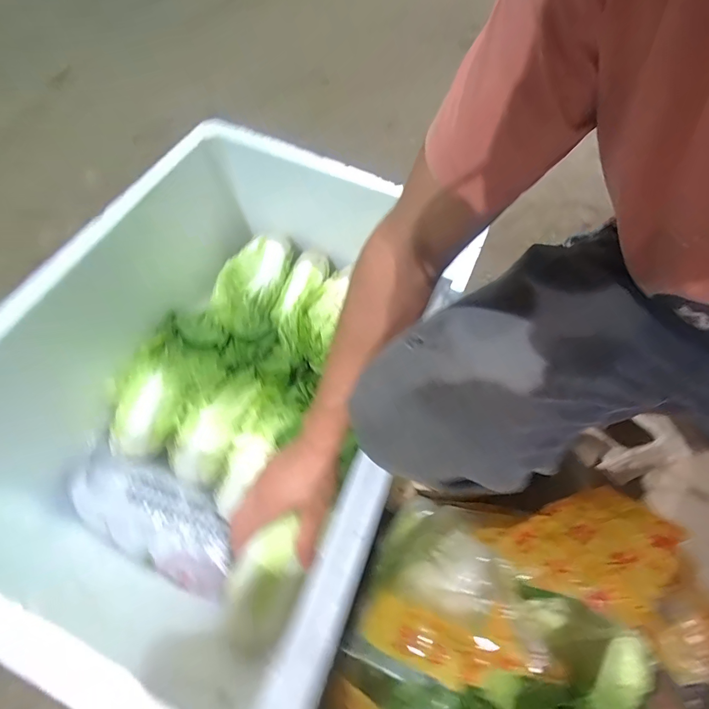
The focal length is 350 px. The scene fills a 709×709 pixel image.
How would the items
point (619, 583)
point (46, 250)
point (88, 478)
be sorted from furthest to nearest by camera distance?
point (46, 250) > point (88, 478) > point (619, 583)

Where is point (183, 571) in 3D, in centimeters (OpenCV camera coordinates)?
(-22.3, 28.4, 46.1)

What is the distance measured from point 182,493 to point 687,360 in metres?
0.604

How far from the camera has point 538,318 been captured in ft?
0.809

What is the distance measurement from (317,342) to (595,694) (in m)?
0.570

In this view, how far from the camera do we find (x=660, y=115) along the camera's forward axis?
17.3 centimetres

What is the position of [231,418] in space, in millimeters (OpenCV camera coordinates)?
(-188, 98, 538)

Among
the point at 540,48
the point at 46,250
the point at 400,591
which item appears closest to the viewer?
the point at 540,48

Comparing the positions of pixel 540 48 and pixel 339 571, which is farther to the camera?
pixel 339 571

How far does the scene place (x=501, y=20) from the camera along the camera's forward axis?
0.208 m

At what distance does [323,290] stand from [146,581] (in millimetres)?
448

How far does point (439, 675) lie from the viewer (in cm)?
38.6

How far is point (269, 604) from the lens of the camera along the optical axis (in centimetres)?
36.9

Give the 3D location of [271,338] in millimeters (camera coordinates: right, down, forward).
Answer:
(-130, -25, 549)

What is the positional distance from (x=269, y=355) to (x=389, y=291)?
0.291 meters

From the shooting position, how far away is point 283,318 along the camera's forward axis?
1.863 ft

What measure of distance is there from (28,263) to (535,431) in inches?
59.61

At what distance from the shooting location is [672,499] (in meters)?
0.638

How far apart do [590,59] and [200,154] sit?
0.451 metres

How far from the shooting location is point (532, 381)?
22.3 centimetres

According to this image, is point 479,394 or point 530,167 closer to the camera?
point 479,394

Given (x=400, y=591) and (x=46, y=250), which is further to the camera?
(x=46, y=250)

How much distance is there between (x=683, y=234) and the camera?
0.200 metres
